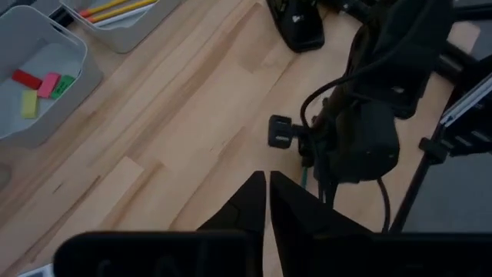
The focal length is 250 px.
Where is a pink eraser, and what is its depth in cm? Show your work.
Location: (51, 78)
Edges: (41, 97), (55, 73)
Apparent span = √((55 - 41)² + (97 - 73)²) = 28 px
Actual span ≈ 4.8 cm
Distance = focal length × actual span / apparent span = 250 × 4.8 / 28 = 42.9 cm
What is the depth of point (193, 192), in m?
0.431
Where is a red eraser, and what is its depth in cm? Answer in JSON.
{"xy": [21, 76], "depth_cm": 42.5}
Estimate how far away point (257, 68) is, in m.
0.507
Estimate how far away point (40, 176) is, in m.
0.401
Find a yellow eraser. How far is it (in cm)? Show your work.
Location: (29, 95)
Edges: (29, 90), (29, 118)
Apparent span = 118 - 90 = 28 px
Actual span ≈ 4.9 cm
Distance = focal length × actual span / apparent span = 250 × 4.9 / 28 = 43.8 cm
